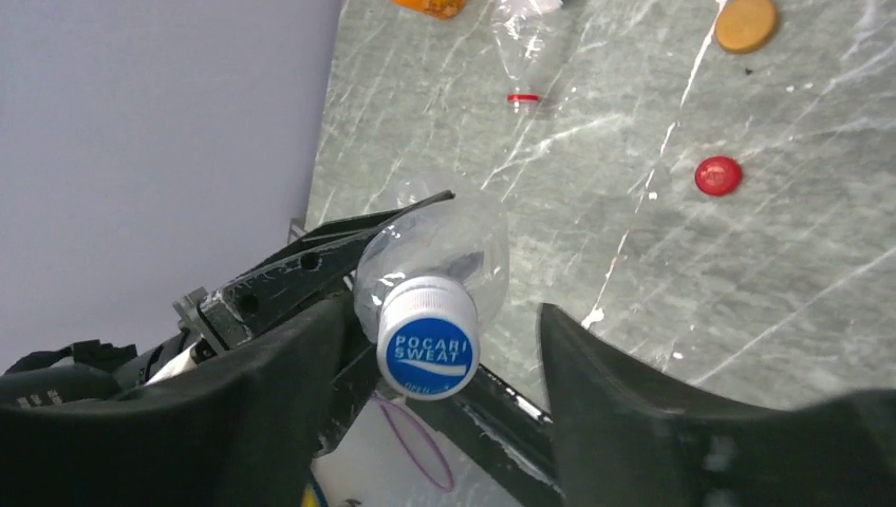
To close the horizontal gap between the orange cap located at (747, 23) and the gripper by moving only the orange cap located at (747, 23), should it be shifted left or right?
Left
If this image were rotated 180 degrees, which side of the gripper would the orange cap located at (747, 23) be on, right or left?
Left
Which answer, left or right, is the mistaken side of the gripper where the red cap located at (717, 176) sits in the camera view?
Left
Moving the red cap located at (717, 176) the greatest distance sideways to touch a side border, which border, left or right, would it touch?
Left
